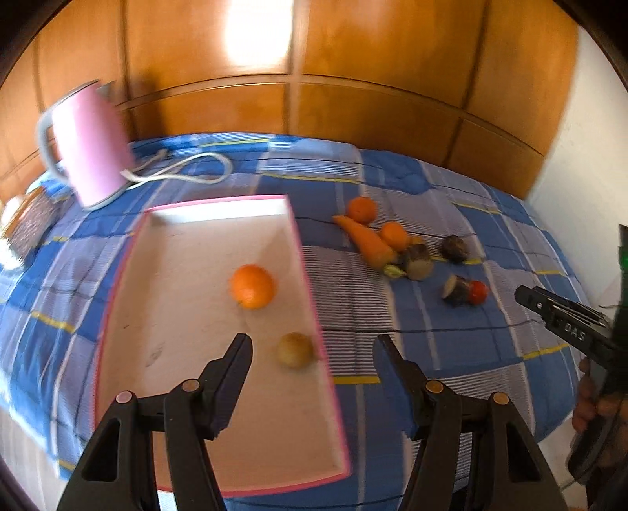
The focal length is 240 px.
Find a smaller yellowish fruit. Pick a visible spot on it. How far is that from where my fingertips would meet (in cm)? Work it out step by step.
Where the fingertips would meet: at (311, 336), depth ≈ 13.1 cm
Smaller yellowish fruit: at (295, 350), depth ≈ 17.5 cm
Forward = object depth − fingertip depth = 17.5 − 13.1 = 4.4 cm
Right of the fingertips ≈ -1.2 cm
Down from the fingertips ≈ 2.3 cm
Distance = √(forward² + right² + down²) = √(4.4² + (-1.2)² + 2.3²) = 5.1 cm
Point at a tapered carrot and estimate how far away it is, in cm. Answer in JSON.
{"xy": [365, 240], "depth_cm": 27.3}
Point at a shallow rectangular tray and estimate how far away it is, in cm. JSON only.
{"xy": [188, 244], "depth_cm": 26.0}
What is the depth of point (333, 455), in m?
0.14
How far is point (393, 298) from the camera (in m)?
0.24
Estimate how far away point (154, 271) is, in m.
0.23
